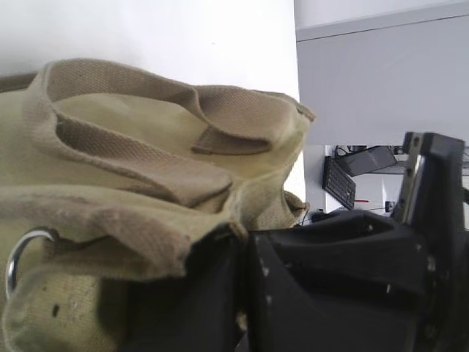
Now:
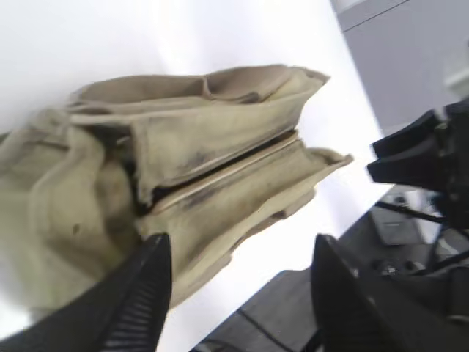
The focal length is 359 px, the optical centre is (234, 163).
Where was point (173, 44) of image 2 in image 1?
[150, 34]
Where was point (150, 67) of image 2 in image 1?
[120, 55]
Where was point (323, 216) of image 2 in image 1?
hidden
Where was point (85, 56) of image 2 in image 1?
[45, 26]
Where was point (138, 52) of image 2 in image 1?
[110, 35]
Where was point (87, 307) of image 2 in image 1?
on the gripper
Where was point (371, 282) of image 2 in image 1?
on the gripper
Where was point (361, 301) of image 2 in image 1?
on the gripper
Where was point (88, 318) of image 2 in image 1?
on the gripper
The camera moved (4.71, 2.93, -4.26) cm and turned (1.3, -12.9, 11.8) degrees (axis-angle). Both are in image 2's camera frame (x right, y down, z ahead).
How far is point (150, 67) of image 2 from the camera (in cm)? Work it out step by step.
In image 1: (120, 55)
Lens distortion: small
Without the rotation = (120, 55) rotated by (-1.3, 12.9, -11.8) degrees = (187, 85)
Parallax in x = 187 - 150 = 37 px
Pixels from centre = 187 - 234 = -47 px
Depth = (focal length * move right - pixels from centre * move ahead) / parallax = (359 * 4.71 - (-47) * (-4.26)) / 37 = (1690.89 - 200.22) / 37 = 1490.67 / 37 = 40.3 cm
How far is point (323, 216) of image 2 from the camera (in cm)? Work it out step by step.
In image 1: hidden, so can't triangulate
Depth by eye: about 59.1 cm
